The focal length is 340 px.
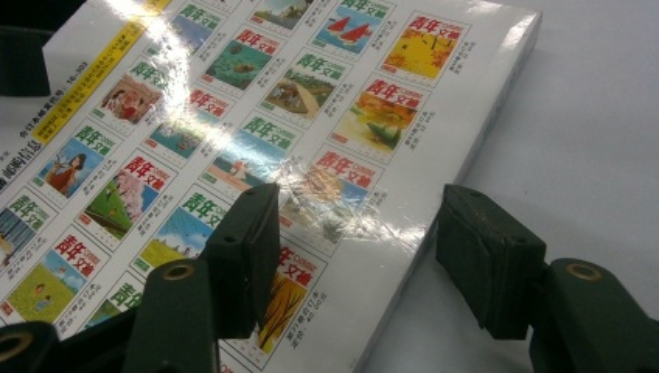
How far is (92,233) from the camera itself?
5.00 inches

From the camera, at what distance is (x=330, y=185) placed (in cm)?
11.7

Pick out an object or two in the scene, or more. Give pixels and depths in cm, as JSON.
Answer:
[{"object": "thick white-covered book", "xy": [257, 117], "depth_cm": 13.5}]

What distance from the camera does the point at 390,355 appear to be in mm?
104

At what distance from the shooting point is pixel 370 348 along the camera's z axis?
101 mm

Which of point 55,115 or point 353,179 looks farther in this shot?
point 55,115

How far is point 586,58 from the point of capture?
0.133 meters

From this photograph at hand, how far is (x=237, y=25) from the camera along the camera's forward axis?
0.158 m

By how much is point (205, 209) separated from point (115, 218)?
4.3 cm

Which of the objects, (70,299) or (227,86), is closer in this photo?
(70,299)

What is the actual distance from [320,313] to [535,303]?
57mm

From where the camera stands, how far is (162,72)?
0.503 feet

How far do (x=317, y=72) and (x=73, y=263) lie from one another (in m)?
0.118

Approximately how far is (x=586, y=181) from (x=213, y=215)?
121 mm

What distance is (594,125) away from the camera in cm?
11.8

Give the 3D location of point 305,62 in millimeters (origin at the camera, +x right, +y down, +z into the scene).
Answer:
(-10, -52, 142)

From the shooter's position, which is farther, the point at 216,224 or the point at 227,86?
the point at 227,86

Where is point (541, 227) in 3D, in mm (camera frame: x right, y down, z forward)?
(68, 13, 108)
